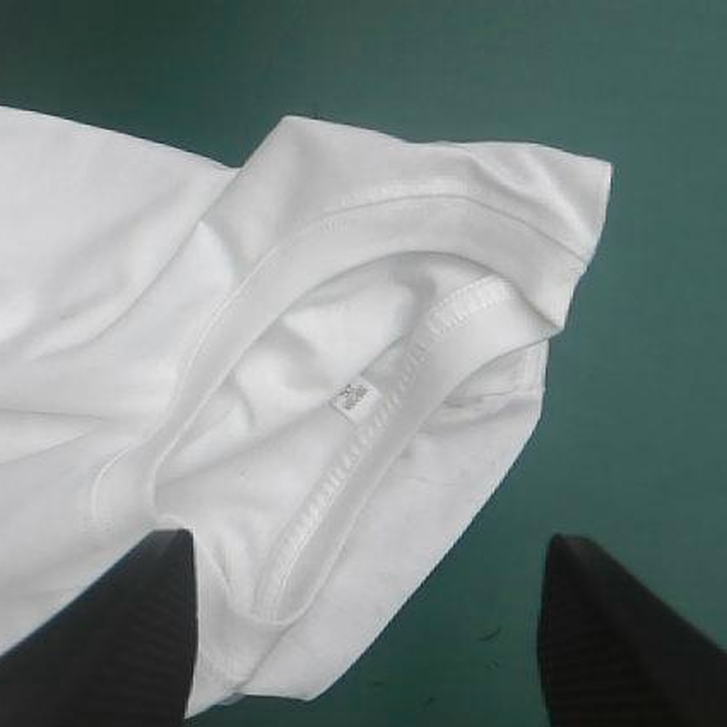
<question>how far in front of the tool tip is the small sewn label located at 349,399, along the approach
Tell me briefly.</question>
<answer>About 17.6 centimeters.</answer>
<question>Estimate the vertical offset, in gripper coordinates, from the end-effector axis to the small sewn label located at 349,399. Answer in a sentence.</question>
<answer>Shift 4.3 centimeters down.</answer>
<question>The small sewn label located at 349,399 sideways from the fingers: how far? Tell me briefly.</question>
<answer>Probably 0.5 centimeters left.</answer>
